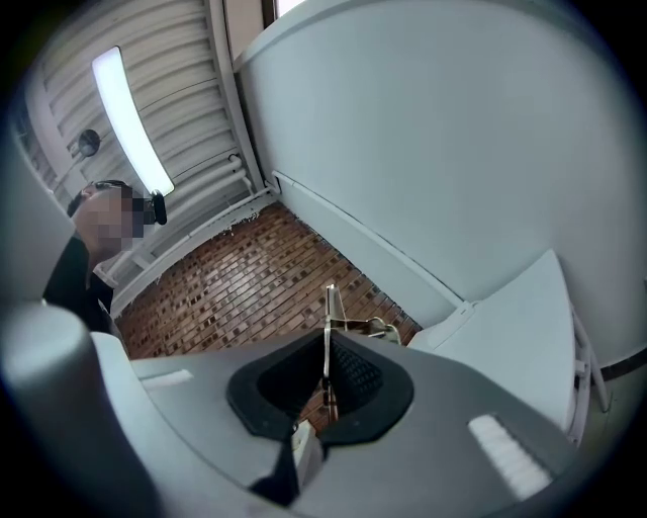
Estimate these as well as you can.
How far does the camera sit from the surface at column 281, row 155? 97.9 centimeters
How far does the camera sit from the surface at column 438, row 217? 42.1 centimeters
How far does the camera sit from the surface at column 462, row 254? 40.9 centimeters
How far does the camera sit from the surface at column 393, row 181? 48.2 centimeters
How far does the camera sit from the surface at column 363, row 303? 92.0 centimeters
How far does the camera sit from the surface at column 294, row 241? 122.8 centimeters
